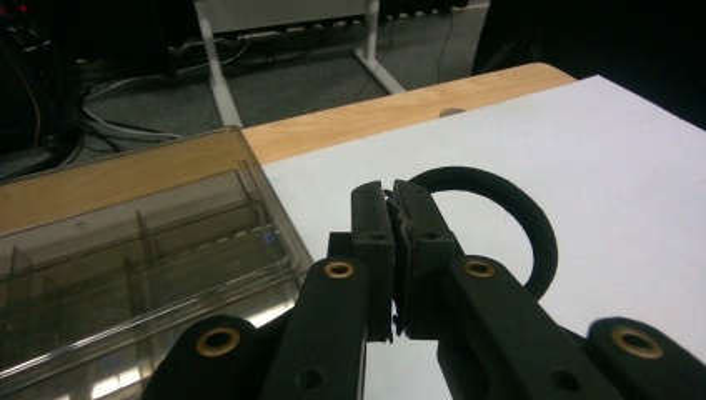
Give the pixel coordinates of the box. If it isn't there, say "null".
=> <125, 250>
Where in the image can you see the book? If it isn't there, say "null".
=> null
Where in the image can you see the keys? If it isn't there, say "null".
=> null
